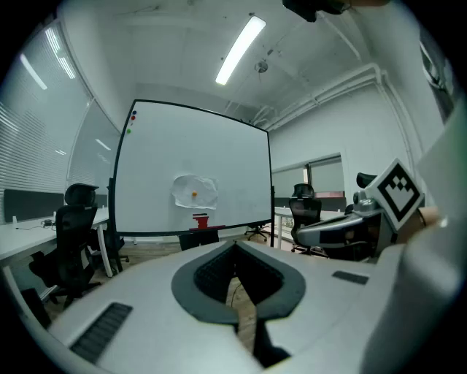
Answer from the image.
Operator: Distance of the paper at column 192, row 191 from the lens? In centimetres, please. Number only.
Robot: 67.7
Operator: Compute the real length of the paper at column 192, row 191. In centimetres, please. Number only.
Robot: 29.7
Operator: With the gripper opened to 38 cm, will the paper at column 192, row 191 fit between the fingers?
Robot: Yep
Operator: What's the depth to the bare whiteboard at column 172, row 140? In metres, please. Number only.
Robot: 0.636
